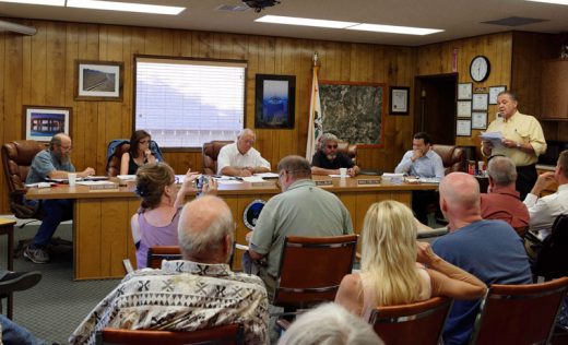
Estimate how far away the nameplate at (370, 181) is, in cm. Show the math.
Endpoints: (357, 181), (380, 181)
Physical size ~ 22.0 cm
Size in pixels = 380 - 357 = 23 px
Focal length ~ 650 px
Distance from the camera = focal length * physical size / size in pixels = 650 * 22.0 / 23 = 621.7 cm
